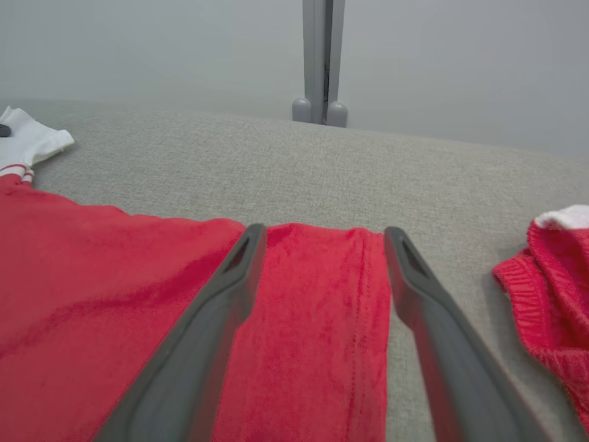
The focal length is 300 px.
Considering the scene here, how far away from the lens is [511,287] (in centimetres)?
14.2

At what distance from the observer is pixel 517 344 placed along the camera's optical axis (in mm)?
143

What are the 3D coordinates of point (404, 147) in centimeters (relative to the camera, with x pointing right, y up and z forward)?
(10.6, 7.1, 28.1)

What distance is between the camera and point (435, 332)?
6.6cm

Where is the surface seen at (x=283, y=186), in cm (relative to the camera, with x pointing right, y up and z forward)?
(-0.9, 2.6, 23.1)

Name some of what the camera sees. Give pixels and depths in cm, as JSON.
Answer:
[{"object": "hem", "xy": [316, 237], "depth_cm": 18.3}]

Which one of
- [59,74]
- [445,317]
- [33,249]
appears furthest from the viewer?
[59,74]

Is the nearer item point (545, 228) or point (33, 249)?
point (545, 228)

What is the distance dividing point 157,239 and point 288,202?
86mm

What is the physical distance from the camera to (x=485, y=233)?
193 mm

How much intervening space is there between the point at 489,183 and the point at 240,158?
0.691 ft

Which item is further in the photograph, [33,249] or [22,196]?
[22,196]

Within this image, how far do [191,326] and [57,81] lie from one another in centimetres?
88.9

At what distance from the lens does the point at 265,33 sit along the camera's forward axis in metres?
0.512

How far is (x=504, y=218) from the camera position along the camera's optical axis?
203mm

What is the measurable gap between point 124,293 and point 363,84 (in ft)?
1.689

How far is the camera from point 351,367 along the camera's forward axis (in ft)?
0.449

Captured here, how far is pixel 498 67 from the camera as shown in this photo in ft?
1.450
